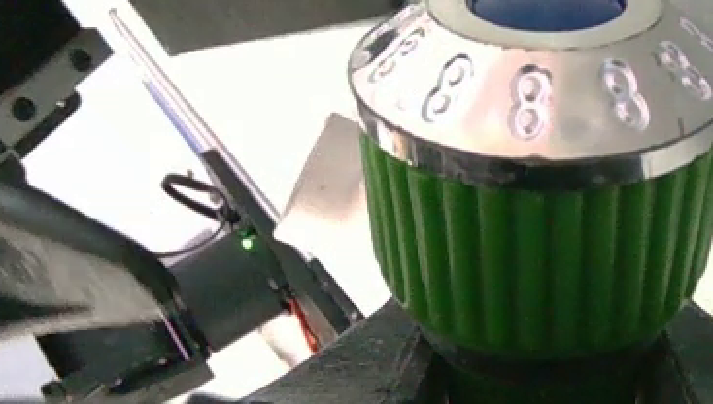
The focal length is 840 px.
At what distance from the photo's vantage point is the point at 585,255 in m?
0.07

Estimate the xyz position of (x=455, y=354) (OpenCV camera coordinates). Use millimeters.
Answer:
(10, 15, 85)

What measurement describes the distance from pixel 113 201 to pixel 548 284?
2.662 ft

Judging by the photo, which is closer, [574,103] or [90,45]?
[574,103]

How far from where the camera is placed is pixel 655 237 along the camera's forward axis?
0.07 m

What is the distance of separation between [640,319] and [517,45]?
29 millimetres

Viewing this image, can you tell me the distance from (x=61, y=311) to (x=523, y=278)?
0.10m

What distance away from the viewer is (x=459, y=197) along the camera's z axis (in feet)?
0.23

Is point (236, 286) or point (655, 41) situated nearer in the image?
point (655, 41)

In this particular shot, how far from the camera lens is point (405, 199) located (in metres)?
0.08

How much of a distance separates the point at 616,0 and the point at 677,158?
0.063 ft

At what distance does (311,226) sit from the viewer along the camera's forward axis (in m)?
0.21

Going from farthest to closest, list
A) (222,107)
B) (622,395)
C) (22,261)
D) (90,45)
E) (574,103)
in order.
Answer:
(222,107)
(90,45)
(22,261)
(622,395)
(574,103)

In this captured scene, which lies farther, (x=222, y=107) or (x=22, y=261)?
(x=222, y=107)

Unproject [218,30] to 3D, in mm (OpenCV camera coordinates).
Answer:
(-32, -42, 215)

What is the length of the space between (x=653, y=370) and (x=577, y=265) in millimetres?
26

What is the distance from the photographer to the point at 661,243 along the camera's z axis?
0.232 ft

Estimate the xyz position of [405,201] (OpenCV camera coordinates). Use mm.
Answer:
(5, 0, 76)

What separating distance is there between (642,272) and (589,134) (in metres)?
0.02

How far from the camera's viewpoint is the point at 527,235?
0.226 feet

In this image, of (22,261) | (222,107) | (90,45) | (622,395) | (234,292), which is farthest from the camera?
(234,292)

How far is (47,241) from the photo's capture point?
5.43 inches

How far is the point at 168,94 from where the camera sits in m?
0.69
